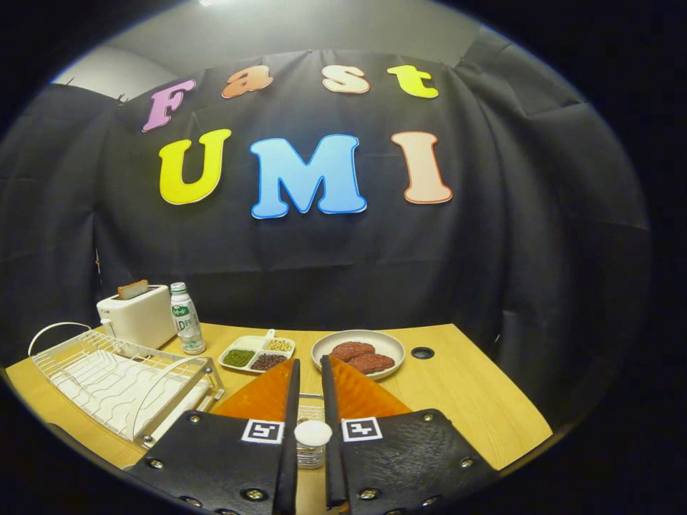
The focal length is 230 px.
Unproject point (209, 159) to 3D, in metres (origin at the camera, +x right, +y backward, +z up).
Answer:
(-0.437, -0.632, 0.391)

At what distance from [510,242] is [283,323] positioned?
0.830 metres

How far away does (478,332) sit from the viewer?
720 millimetres

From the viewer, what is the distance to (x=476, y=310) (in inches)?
28.40

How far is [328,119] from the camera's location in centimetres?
65.7

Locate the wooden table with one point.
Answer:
(472,400)

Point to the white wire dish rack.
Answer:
[117,383]

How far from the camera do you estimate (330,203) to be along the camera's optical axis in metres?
0.681

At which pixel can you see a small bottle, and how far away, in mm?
[186,318], 421 mm

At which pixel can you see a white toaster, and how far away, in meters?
[137, 316], 0.361 meters

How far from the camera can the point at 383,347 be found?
0.497 meters

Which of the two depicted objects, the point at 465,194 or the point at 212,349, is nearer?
the point at 212,349

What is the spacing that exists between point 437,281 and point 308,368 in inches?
19.80

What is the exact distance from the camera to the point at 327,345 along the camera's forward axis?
0.510 metres

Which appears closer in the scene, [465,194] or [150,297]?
[150,297]

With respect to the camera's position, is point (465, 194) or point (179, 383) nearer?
point (179, 383)

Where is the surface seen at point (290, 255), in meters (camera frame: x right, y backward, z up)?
(-0.158, -0.687, 0.007)

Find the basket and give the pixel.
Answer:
[310, 408]

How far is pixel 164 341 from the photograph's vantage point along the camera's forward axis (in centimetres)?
43.9

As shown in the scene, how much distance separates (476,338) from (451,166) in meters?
0.700

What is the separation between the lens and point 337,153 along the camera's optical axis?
0.668 m

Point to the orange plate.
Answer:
[261,399]

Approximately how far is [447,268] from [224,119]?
0.972 m
